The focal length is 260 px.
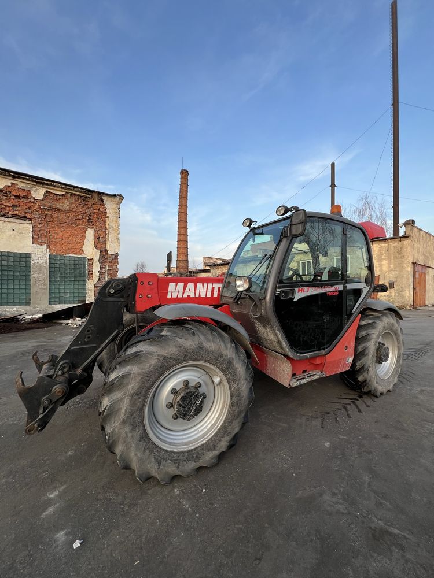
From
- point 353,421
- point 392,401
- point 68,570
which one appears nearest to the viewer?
point 68,570

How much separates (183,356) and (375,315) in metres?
2.97

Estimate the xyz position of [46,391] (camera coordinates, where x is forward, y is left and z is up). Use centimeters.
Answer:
(204, 134, -81)

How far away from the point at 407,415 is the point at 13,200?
14485 mm

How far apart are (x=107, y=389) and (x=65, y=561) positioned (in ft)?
2.91

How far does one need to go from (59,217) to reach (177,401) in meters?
12.8

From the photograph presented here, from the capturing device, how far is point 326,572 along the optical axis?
1.37 meters

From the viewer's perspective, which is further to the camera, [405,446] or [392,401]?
[392,401]

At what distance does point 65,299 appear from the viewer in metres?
12.1

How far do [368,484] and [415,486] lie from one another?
349 millimetres

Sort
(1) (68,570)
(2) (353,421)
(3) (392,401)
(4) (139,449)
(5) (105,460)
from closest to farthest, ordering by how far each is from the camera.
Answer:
(1) (68,570)
(4) (139,449)
(5) (105,460)
(2) (353,421)
(3) (392,401)

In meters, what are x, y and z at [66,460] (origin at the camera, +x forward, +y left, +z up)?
(2.24, 1.30, -1.49)

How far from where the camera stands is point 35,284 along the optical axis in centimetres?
1140

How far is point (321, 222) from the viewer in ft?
9.64

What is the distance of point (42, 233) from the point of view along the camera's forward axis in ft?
38.0

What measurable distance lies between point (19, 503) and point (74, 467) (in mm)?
399

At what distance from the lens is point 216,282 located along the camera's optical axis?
348cm

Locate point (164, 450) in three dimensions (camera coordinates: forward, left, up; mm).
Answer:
(1978, 400, -1235)

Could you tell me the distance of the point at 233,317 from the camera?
3.22m

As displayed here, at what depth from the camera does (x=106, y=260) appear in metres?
13.0

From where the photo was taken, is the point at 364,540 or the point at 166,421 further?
the point at 166,421

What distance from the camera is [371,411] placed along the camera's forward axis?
3092mm

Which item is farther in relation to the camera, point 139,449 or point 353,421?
point 353,421
